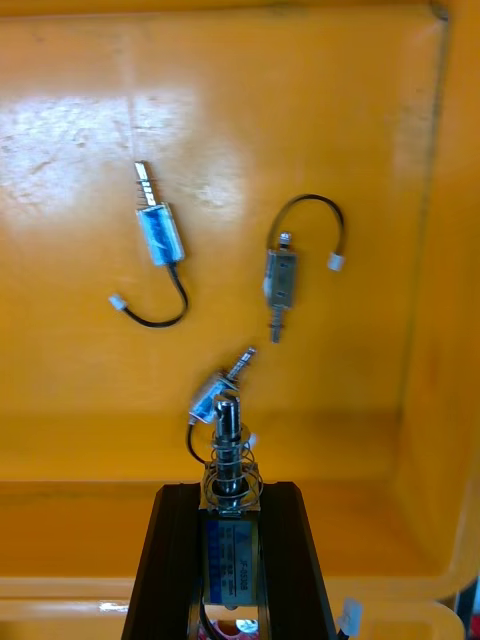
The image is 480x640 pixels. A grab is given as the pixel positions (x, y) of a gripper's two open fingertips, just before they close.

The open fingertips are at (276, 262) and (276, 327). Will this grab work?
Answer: No

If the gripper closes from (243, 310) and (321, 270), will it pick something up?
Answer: Yes

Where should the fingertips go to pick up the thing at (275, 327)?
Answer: [[243, 294], [310, 296]]

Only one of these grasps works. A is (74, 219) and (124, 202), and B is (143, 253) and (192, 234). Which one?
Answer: B

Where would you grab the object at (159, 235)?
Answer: [[133, 249], [199, 229]]

